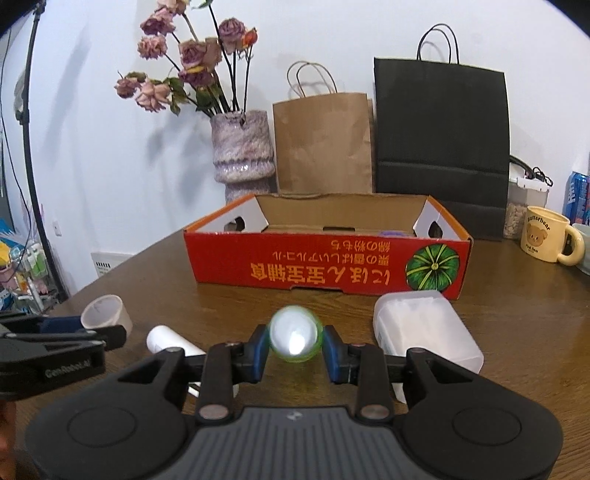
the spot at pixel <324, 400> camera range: 6.8 in
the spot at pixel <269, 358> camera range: 8.5 in
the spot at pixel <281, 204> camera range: 19.9 in
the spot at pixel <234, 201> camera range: 17.3 in
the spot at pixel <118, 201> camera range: 32.7 in
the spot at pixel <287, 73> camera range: 20.1 in
